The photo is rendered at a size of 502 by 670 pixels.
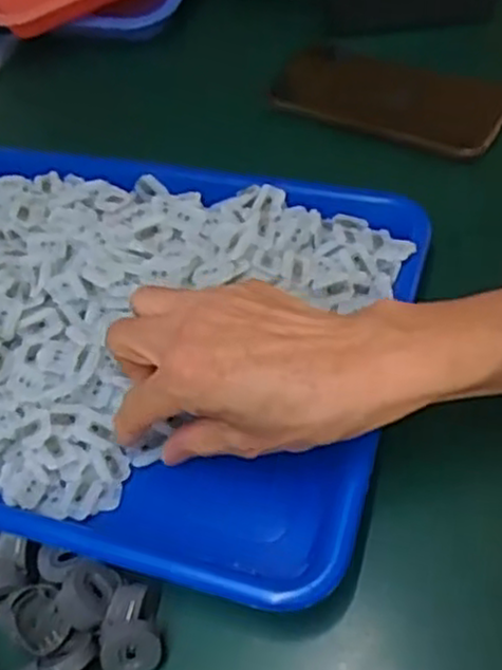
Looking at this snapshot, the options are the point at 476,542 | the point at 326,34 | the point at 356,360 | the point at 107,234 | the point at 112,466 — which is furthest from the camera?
the point at 326,34

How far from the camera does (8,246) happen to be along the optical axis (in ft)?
1.49

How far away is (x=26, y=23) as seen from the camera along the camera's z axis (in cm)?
60.0

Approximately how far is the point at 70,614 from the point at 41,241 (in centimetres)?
21.0

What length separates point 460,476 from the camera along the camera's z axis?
361 millimetres

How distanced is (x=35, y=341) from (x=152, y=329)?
0.304 feet

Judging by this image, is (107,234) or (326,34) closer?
(107,234)

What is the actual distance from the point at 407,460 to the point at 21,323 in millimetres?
216

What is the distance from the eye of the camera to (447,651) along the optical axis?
327mm

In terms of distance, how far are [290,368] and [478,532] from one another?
121 millimetres

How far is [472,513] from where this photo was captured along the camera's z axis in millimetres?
355

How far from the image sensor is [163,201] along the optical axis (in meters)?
0.44

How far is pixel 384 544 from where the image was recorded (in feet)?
1.16

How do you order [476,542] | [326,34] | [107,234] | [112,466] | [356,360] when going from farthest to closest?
[326,34]
[107,234]
[112,466]
[476,542]
[356,360]

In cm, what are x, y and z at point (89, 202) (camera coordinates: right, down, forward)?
(-10.0, -8.2, 47.4)

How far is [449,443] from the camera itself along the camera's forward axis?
36.4 cm

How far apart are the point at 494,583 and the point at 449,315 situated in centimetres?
12.3

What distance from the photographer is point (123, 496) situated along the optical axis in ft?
1.24

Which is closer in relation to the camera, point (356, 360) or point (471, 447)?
point (356, 360)

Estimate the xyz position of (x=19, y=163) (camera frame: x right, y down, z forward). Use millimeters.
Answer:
(-156, -116, 515)

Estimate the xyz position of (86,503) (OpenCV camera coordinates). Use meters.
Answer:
(-0.081, 0.083, 0.377)

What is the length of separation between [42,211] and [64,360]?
120 millimetres
